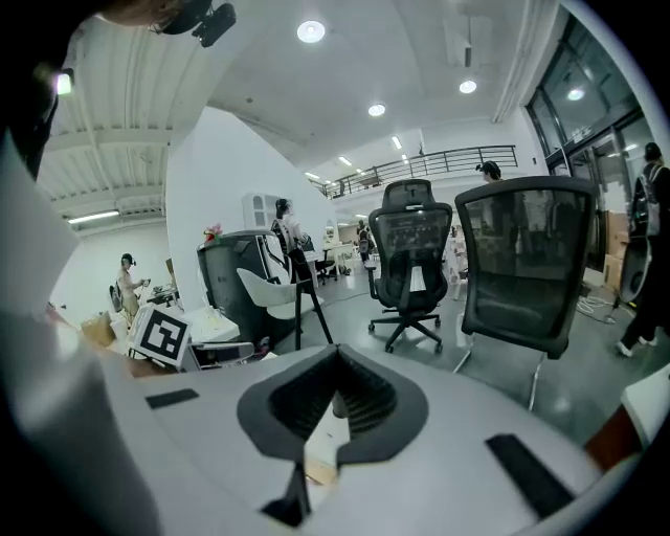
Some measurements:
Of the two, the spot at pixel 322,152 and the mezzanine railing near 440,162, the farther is the spot at pixel 322,152.
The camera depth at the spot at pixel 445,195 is 4.47 m.
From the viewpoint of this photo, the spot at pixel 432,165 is 4.59 m away.
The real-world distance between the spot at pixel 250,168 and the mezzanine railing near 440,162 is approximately 5.74 m.
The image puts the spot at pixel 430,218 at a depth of 0.84 m.
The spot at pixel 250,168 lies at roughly 2.48 m from the camera.
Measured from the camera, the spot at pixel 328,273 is 4.20 m away.
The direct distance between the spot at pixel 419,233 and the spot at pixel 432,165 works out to 5.86 m.
